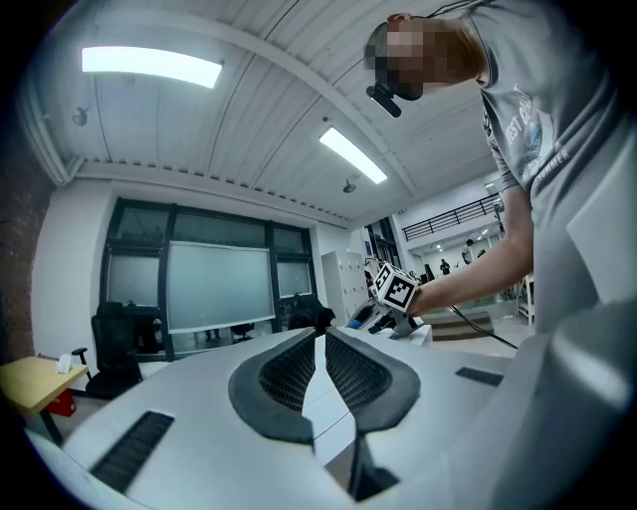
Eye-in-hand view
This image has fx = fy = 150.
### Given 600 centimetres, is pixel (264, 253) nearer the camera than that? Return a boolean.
True

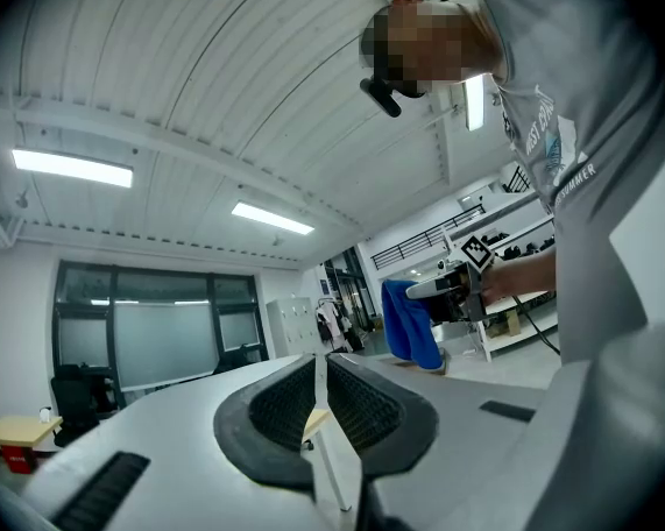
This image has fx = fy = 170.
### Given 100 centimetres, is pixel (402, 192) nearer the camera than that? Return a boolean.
False

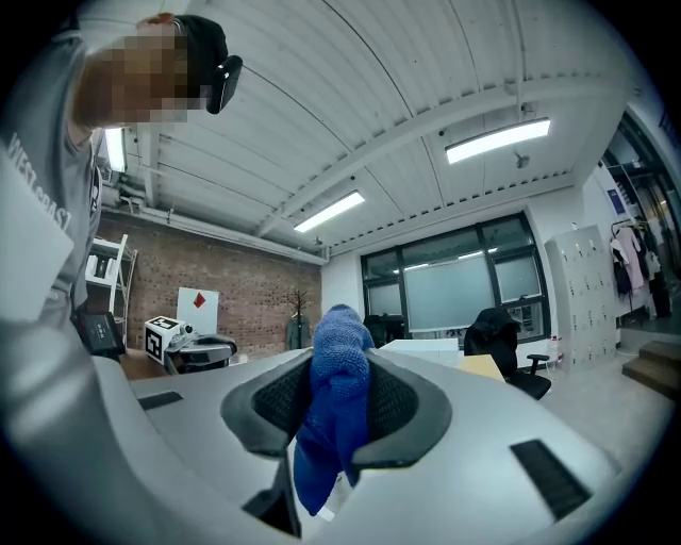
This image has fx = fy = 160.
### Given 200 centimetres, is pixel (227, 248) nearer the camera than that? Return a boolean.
False

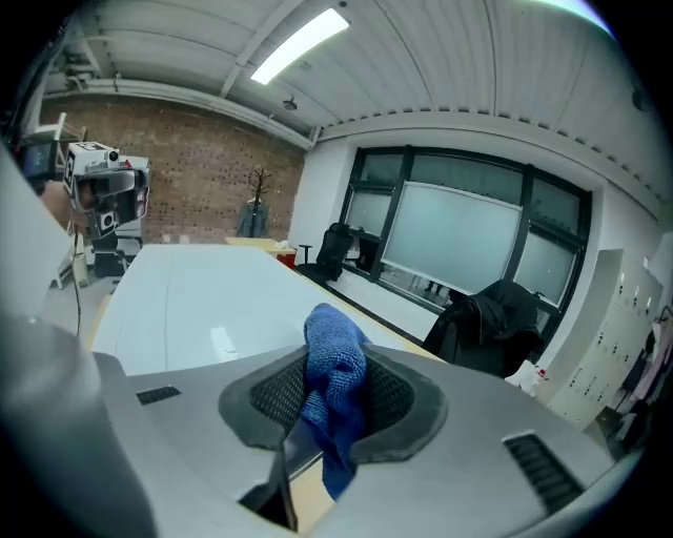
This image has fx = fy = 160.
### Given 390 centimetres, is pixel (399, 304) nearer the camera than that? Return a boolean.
True

